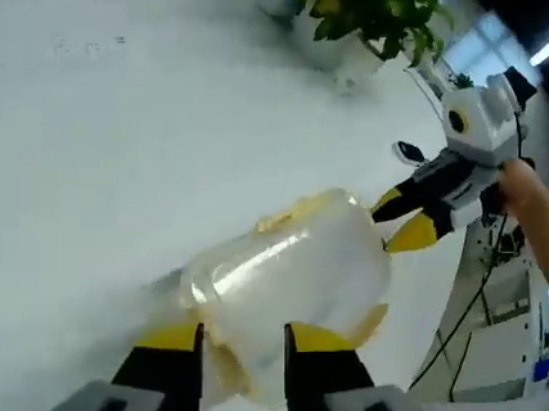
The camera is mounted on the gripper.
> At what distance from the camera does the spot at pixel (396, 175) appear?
approximately 477 mm
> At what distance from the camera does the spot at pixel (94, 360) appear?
approximately 140 mm
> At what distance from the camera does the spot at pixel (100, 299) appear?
approximately 164 mm
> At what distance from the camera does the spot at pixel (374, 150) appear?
approximately 469 mm
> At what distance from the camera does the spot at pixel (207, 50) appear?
approximately 355 mm
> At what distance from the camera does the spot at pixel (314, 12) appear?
approximately 362 mm
